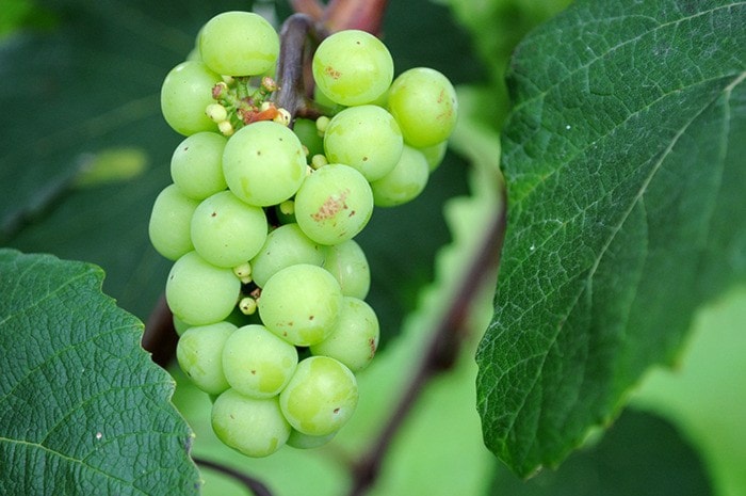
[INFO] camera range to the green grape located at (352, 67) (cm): 26.2
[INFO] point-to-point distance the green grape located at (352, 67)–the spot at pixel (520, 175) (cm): 4.1
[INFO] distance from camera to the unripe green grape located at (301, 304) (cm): 24.5
